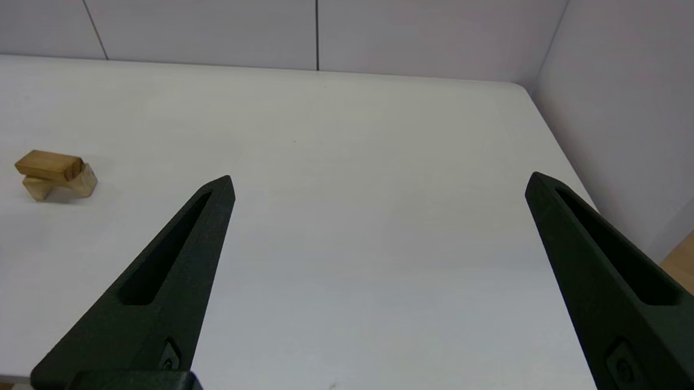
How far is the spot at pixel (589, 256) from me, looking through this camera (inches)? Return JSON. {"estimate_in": 3.5}
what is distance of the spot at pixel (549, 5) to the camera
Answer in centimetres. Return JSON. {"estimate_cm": 56.1}
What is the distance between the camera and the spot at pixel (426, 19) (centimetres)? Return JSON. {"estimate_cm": 58.3}
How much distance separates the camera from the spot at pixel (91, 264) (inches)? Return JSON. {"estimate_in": 13.6}
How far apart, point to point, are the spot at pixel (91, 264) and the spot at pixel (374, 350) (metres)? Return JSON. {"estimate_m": 0.267}
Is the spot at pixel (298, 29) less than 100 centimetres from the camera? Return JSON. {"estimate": true}
